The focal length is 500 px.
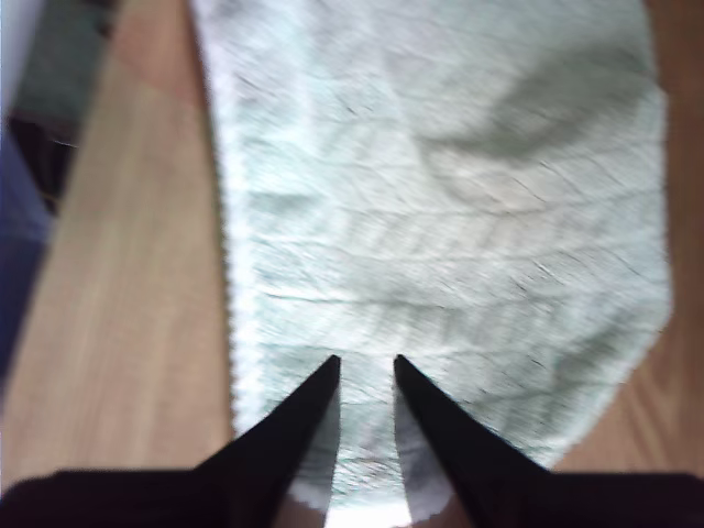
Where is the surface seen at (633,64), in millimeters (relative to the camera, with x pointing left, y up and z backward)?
(-163, 120, -297)

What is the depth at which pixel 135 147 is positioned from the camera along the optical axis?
19.7cm

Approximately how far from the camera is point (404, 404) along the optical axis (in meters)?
0.108

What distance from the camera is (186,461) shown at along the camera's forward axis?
0.585 ft

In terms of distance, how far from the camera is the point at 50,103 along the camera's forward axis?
191 mm

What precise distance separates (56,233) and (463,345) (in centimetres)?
16.7

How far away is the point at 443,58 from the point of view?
0.253 m

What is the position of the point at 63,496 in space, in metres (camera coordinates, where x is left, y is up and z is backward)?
(0.032, -0.025, -0.054)

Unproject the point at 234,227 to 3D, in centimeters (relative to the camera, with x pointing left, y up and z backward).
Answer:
(4.8, 1.5, -19.3)

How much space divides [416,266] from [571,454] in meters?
0.112

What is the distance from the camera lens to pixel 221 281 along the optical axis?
19.6cm

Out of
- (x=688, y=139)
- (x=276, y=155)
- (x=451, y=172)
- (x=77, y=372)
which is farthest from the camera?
(x=688, y=139)

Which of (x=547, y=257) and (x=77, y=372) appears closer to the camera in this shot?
(x=77, y=372)

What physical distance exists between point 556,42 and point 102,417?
11.36 inches

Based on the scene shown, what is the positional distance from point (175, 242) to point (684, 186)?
0.277 meters

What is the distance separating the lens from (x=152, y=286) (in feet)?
0.615

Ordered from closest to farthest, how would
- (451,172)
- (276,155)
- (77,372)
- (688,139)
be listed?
(77,372) < (276,155) < (451,172) < (688,139)

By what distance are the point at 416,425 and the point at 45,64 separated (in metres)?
0.198

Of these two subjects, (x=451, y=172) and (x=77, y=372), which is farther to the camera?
(x=451, y=172)

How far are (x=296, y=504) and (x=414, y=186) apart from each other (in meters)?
0.163

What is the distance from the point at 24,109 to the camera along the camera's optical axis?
18.9cm

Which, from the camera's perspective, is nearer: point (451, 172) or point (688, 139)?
point (451, 172)

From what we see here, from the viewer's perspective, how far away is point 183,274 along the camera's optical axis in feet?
0.630
